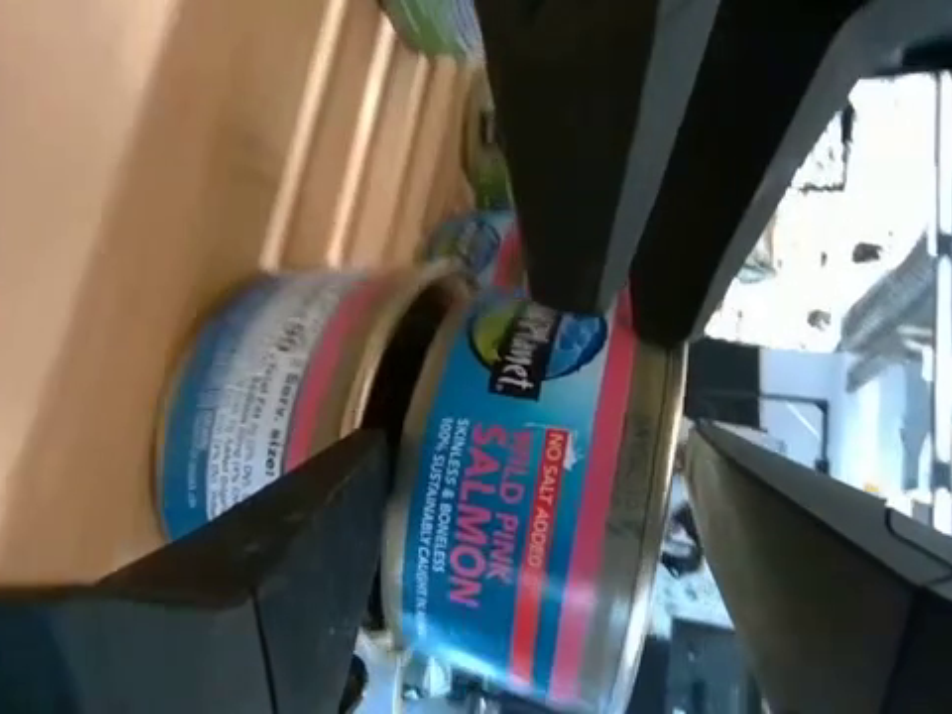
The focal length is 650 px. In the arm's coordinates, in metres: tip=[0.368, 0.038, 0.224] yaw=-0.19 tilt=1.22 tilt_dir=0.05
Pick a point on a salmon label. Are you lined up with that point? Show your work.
Salmon label: at (522, 494)
Spot straight below the gripper: (468, 458)
Offset right in the picture: about 0.003 m
Offset up in the picture: about -0.006 m
Picture right, in the arm's axes = (cos(yaw), sin(yaw)) = (cos(-0.19), sin(-0.19)) = (0.982, -0.189)
Picture up, in the arm's axes = (-sin(yaw), cos(yaw)) = (0.189, 0.982)
Move = offset right * picture right + offset up * picture up = 0.003 * (0.982, -0.189) + (-0.006) * (0.189, 0.982) = (0.002, -0.006) m
New position = tip + move = (0.368, 0.038) + (0.002, -0.006) = (0.370, 0.032) m
Distance to move = sqrt(0.002^2 + (-0.006)^2) = 0.006 m
Lined up (within 0.02 m)? 0.006 < 0.02, so yes
